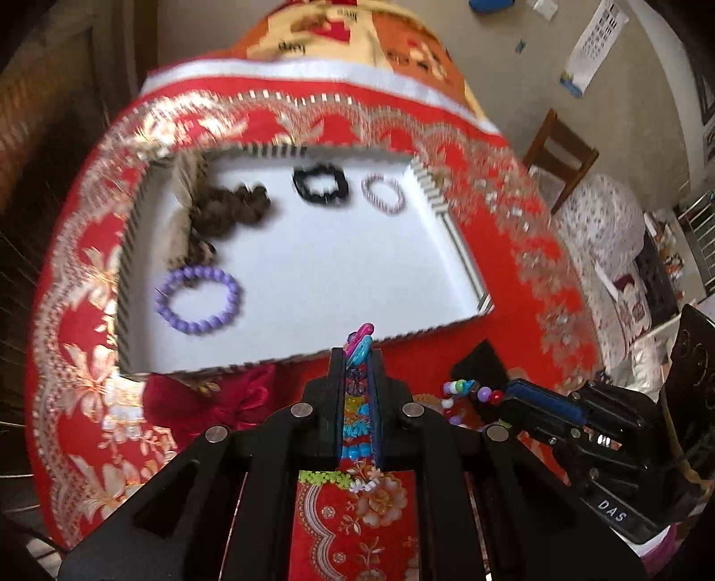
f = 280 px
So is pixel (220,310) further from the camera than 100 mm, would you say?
yes
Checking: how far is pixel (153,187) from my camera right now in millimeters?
220 mm
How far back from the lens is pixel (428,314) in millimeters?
270 mm
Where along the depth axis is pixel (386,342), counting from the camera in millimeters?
222 mm
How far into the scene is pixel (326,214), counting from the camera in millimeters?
284 mm
